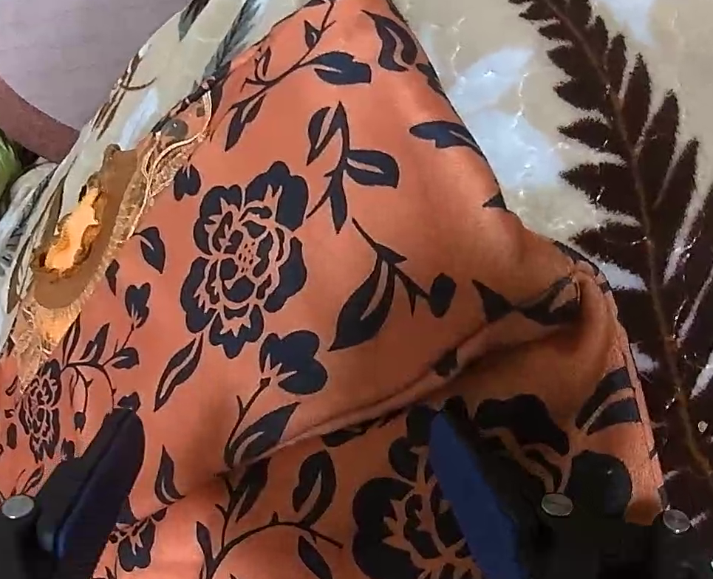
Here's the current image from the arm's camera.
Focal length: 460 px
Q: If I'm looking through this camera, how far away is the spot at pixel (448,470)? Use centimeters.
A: about 10.0 centimeters
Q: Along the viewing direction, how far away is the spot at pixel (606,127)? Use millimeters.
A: about 127 millimeters
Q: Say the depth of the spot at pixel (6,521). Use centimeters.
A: about 5.7 centimeters
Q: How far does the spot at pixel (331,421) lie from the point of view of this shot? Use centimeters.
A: about 14.0 centimeters
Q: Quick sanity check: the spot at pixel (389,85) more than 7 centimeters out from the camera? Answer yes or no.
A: yes
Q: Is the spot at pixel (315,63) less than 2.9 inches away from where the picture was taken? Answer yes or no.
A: no
